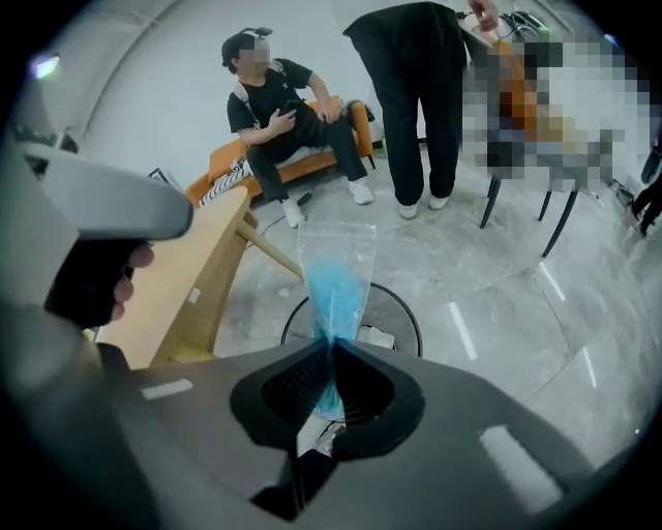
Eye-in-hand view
Measure the straight-line distance from the spot at (230, 228) to the spot at (389, 180). Report lengths in m. No need to be exact.
Answer: 1.09
Looking at this photo, is the spot at (389, 180) or the spot at (230, 228) farther from where the picture was taken?
Answer: spot at (389, 180)
depth from camera for the spot at (474, 305)
Report lengths in m. No need to be exact.
Answer: 0.39
depth from camera for the spot at (265, 287)
Report lengths in m. No need to be exact.
Answer: 0.70
Less than 0.8 metres from the camera: is that where the spot at (385, 317) is?
Answer: yes
camera to the spot at (313, 182) distance pls
Report lengths in m. No need to be exact.
Answer: 1.32
What's the distance to the spot at (377, 166) from the camera position (m)? No need to be exact.
Answer: 1.19
